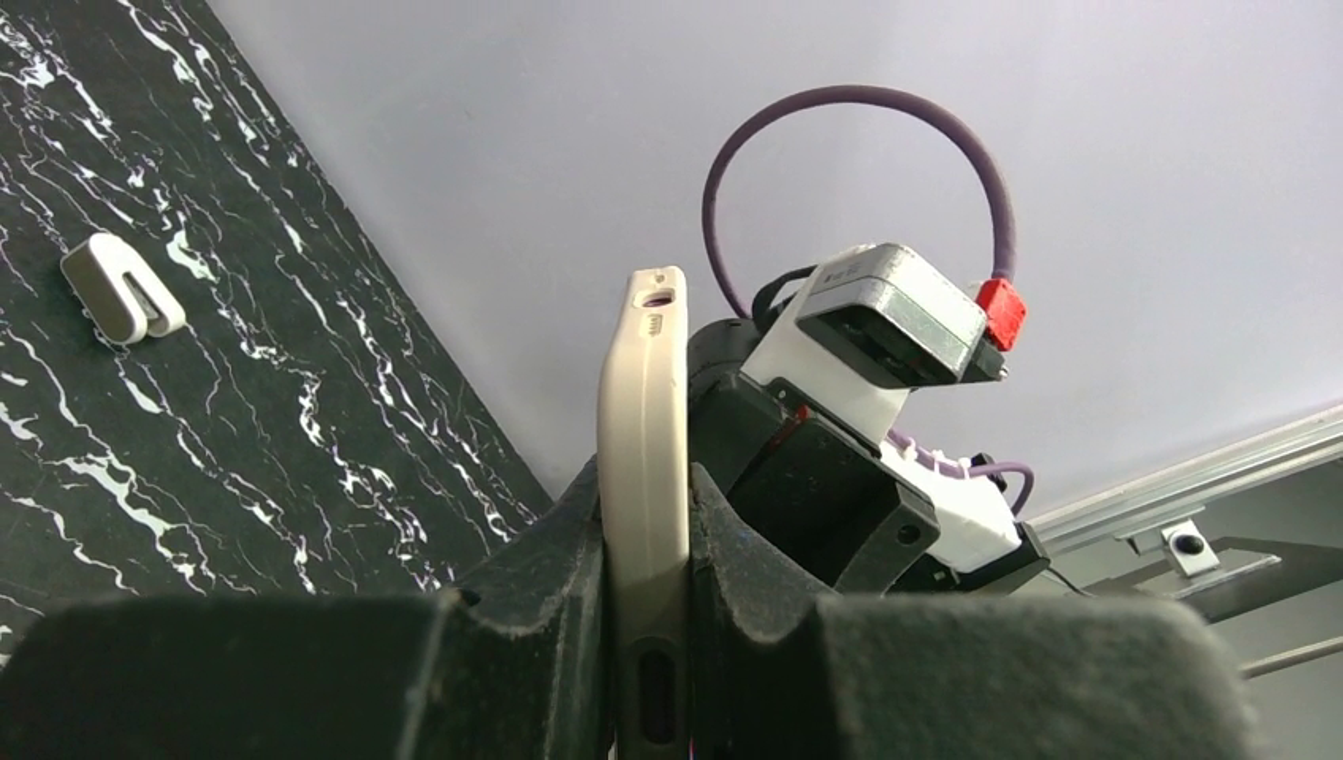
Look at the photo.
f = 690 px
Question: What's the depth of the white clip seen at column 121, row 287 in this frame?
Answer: Estimated at 403 mm.

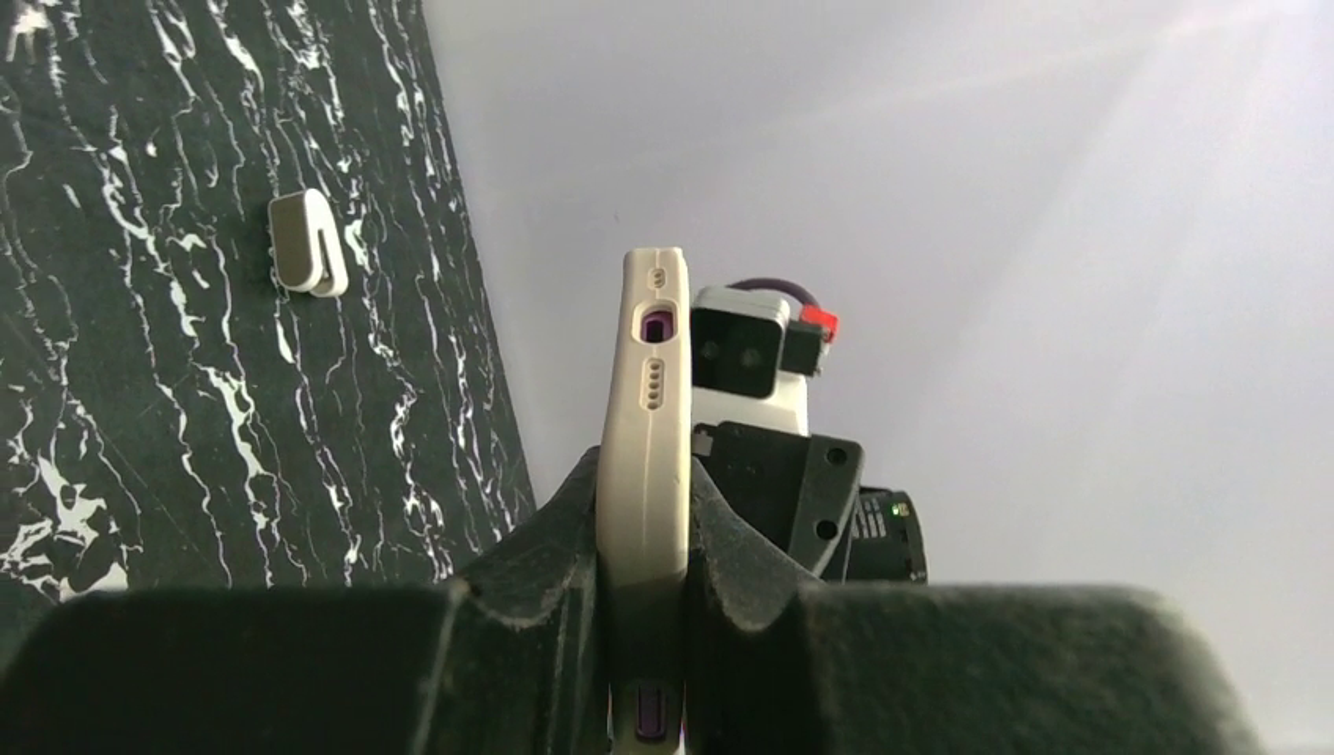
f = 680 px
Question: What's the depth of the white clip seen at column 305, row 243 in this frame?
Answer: Estimated at 416 mm.

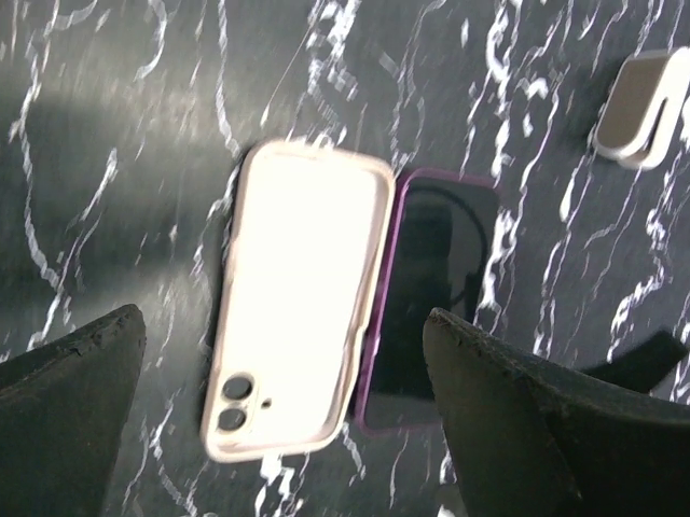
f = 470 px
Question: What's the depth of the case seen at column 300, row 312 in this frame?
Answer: Estimated at 227 mm.

